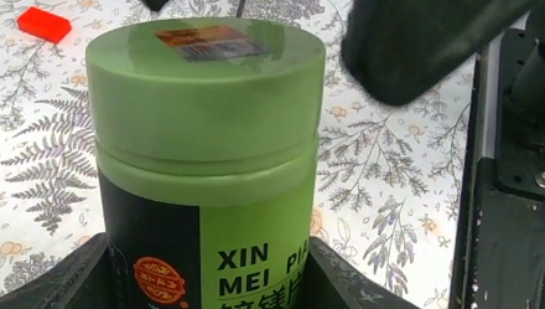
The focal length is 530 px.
| true distance pixel x=483, y=143 to pixel x=136, y=294 | 42.6 cm |
| true distance pixel x=104, y=109 to pixel x=160, y=27 | 3.0 cm |
| true distance pixel x=213, y=130 to pixel x=278, y=120 | 1.2 cm |
| pixel x=372, y=56 distance from lens | 6.5 cm |
